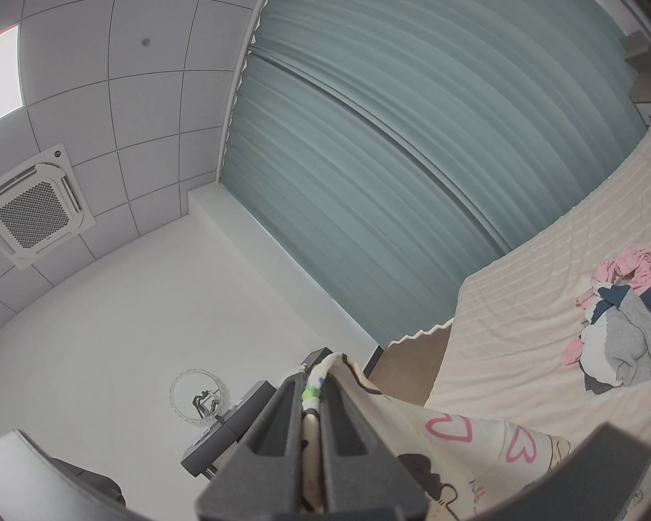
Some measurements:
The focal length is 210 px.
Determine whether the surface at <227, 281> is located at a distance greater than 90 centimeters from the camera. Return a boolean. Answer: true
